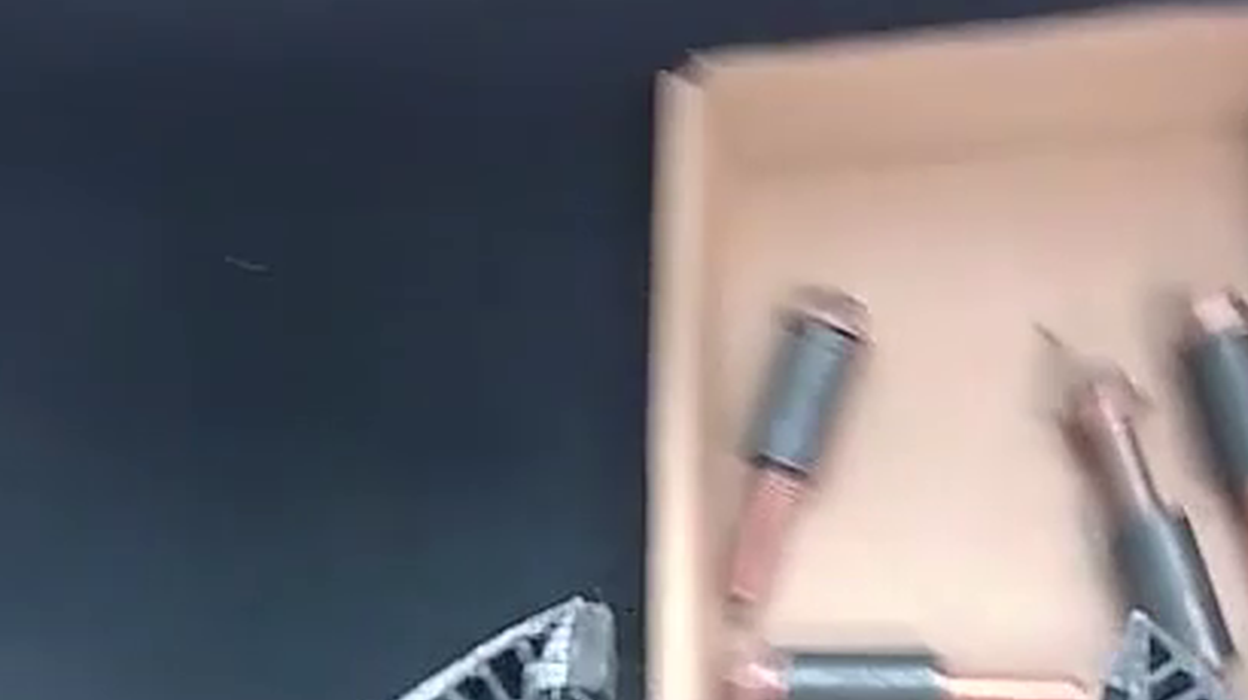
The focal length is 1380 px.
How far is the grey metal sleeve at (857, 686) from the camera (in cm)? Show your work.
Real size ~ 3.3 cm
Opposite edges: (783, 688), (941, 684)
Apparent size = sqrt((941 - 783)**2 + (688 - 684)**2) = 158 px
Depth = focal length * real size / apparent size = 1380 * 3.3 / 158 = 28.8 cm
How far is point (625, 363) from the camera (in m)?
0.34
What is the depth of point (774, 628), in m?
0.31
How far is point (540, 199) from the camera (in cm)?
35.8
